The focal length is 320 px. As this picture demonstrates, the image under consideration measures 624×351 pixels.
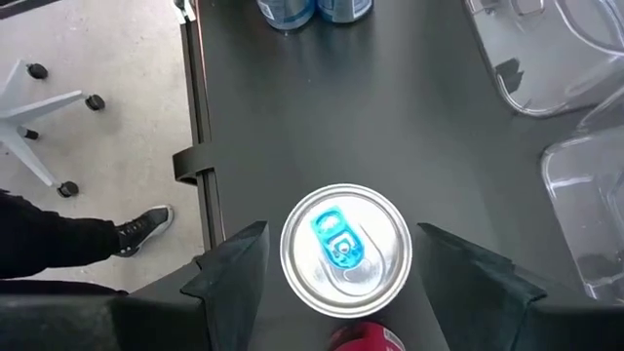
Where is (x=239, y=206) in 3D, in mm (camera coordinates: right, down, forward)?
(-66, 25, 288)

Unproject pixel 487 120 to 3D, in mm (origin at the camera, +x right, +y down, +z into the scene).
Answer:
(144, -48, 260)

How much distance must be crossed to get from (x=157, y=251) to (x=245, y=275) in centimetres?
132.2

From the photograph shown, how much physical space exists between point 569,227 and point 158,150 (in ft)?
4.490

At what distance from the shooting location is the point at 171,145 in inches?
51.25

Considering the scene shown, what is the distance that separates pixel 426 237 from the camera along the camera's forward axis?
0.312ft

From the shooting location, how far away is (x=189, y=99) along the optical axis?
32.0 cm

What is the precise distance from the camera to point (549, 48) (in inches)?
7.91

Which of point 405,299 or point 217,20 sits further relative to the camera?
point 217,20

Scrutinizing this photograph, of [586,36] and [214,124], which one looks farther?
[214,124]

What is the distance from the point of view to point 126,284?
4.041ft

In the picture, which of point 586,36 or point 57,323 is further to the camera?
point 586,36

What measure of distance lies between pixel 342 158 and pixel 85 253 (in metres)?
1.049

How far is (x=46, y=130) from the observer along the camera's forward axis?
1.455 metres

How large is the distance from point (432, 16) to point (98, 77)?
5.378 ft

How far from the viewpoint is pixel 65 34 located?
1564mm

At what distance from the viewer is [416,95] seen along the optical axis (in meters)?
0.276
